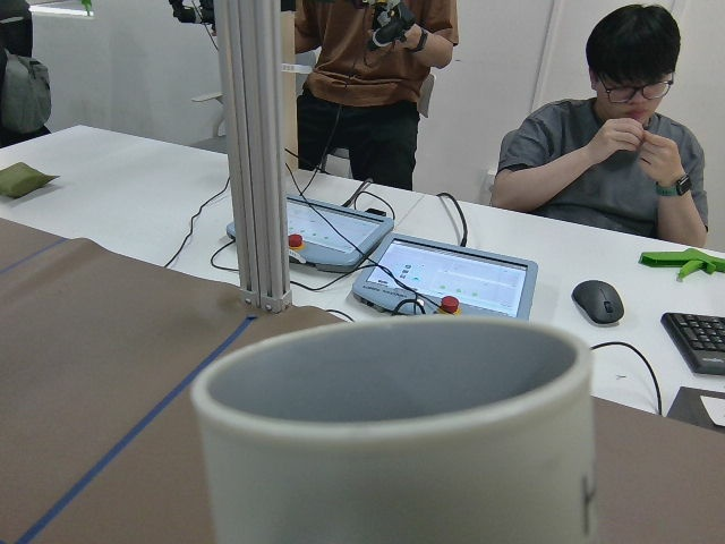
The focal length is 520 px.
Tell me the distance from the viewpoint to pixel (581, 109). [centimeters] Estimated at 134.3 cm.
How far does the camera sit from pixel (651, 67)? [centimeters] It's roughly 117.9 cm from the lens.
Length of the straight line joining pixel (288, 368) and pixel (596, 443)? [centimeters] Just about 49.7 cm.
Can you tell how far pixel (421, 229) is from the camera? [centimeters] The depth is 116.7 cm.
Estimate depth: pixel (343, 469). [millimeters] Around 86 mm.
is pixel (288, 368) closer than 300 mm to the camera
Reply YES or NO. YES.
